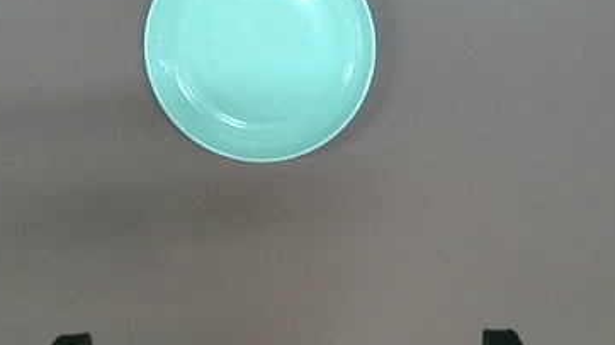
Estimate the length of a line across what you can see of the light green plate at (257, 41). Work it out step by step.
Real span ~ 19.8 cm
Edges: (145, 45), (374, 45)
Span in pixels = 374 - 145 = 229 px
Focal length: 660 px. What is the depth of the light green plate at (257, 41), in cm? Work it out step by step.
Depth = focal length * real span / span in pixels = 660 * 19.8 / 229 = 57.1 cm
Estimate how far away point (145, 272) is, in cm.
62.2
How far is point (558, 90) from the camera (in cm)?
59.1
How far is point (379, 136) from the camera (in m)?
0.60
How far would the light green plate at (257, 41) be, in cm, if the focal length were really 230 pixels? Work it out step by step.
Depth = focal length * real span / span in pixels = 230 * 19.8 / 229 = 19.9 cm
